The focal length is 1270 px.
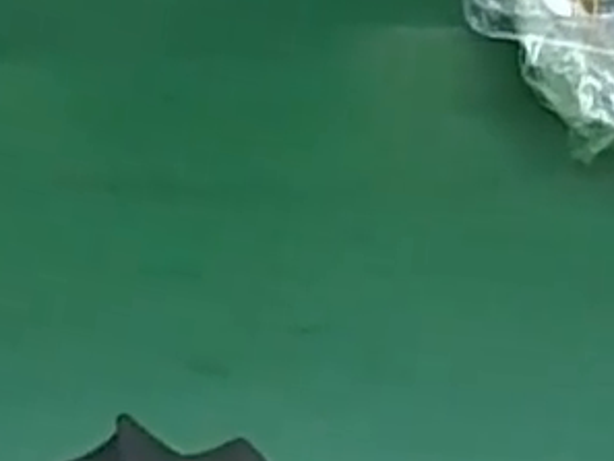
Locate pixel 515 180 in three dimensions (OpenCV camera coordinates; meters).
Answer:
(0.079, -0.019, 0.476)

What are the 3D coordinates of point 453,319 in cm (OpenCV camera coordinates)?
(5.3, 3.1, 45.4)

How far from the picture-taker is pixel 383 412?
437 mm

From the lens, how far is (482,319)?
45.3 centimetres

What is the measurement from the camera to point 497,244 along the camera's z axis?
0.47 m

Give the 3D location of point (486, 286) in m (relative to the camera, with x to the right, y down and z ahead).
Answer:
(0.065, 0.020, 0.458)

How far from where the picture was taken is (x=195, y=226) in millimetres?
466

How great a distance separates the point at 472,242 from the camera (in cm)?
46.7

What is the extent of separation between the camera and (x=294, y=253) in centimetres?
46.6

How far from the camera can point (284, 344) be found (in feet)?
1.48

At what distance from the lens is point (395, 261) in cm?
46.6

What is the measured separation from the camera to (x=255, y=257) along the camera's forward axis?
464 millimetres

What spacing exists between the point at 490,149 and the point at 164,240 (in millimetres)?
129
